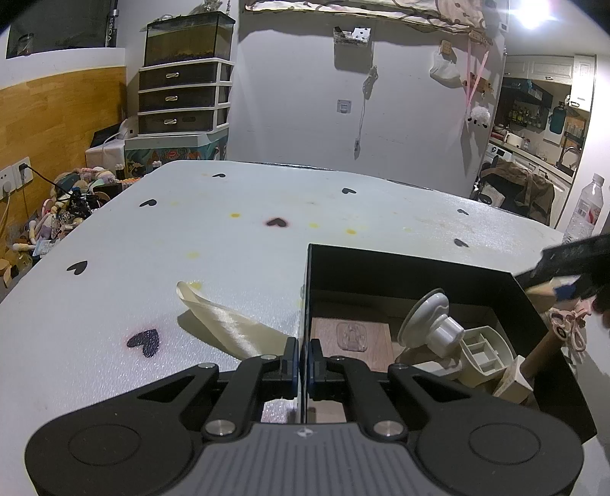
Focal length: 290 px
- proximity winner the spot at pixel [284, 485] vs the spot at pixel [97, 226]: The spot at pixel [284, 485]
- depth diff the spot at pixel [360, 118] - the spot at pixel [429, 312]: 82 cm
- depth order the spot at pixel [169, 352] vs the spot at pixel [429, 243] - farther: The spot at pixel [429, 243]
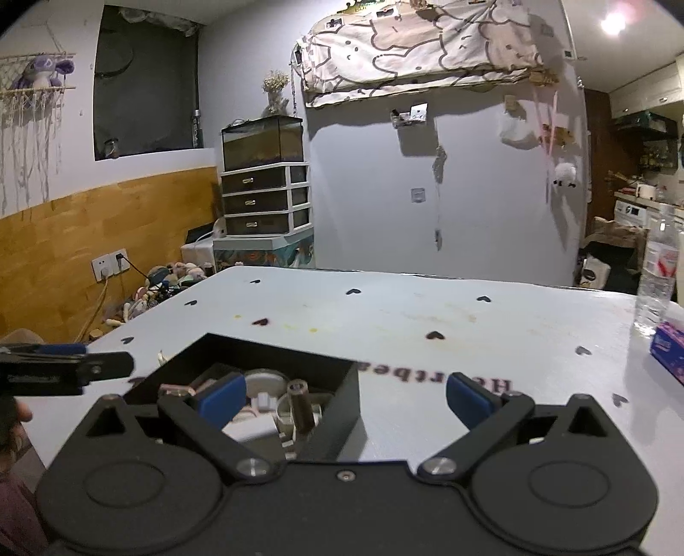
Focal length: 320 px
- proximity winner the spot at pixel [134, 397] vs the spot at pixel [94, 372]: The spot at pixel [94, 372]
- depth diff the spot at pixel [209, 58] - the spot at pixel [454, 132]: 21 cm
